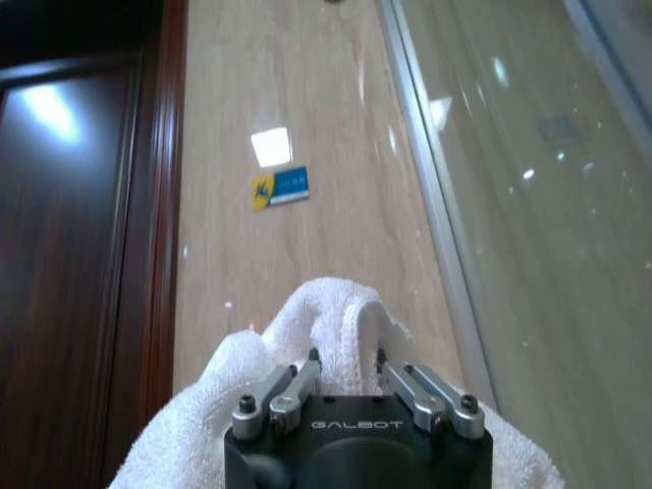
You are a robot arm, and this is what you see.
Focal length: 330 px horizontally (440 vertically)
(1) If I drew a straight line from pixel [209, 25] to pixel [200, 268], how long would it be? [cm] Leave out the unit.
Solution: 47.9
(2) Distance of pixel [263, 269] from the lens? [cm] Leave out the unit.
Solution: 59.5
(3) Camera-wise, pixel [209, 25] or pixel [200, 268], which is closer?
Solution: pixel [200, 268]
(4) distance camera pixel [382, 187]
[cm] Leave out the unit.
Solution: 62.5
